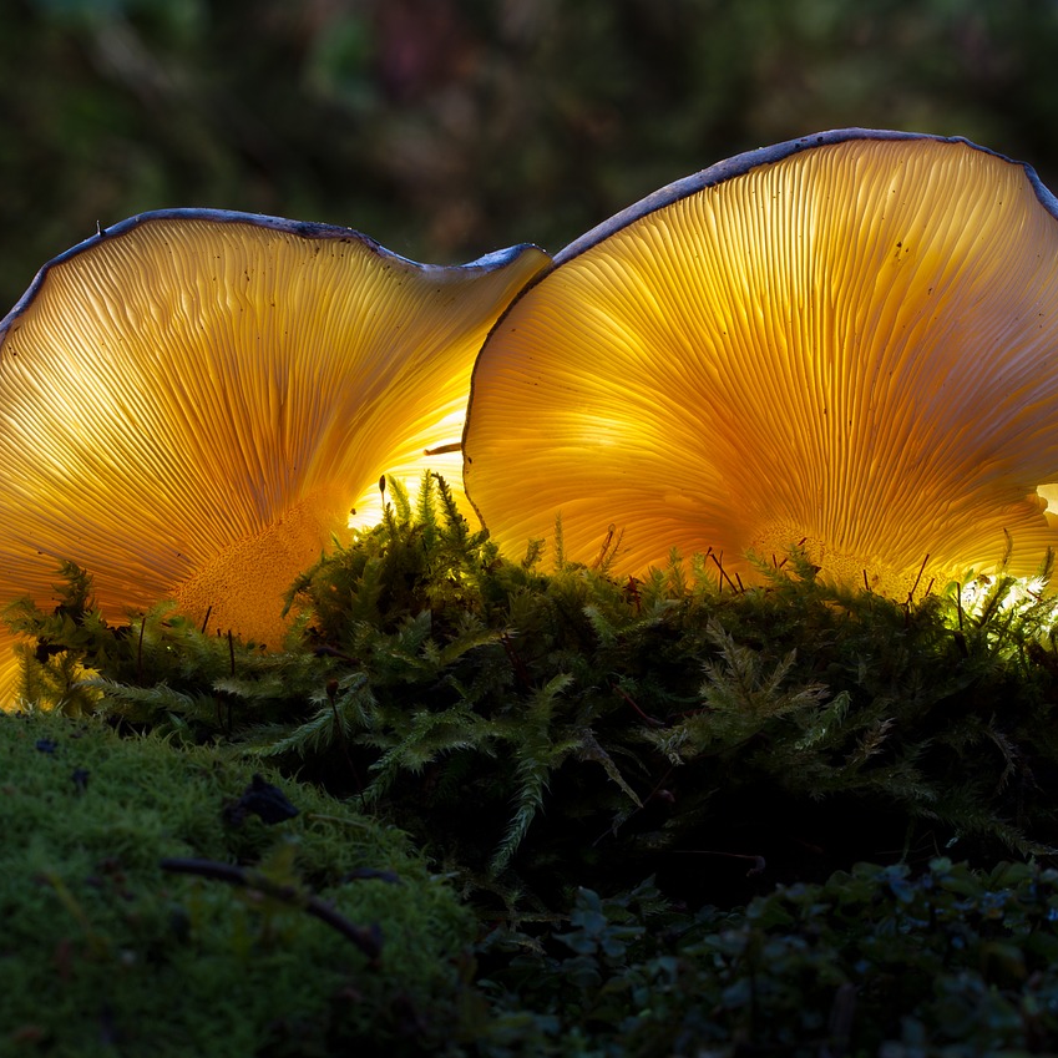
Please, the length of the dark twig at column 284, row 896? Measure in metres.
0.02 m.
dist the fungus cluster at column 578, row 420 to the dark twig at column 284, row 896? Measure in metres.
0.08 m.
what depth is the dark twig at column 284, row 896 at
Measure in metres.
0.13 m.
